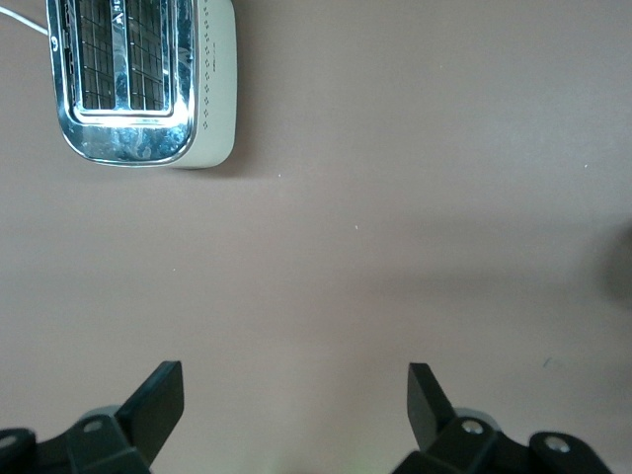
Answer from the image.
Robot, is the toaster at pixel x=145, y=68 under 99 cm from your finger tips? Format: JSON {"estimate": true}
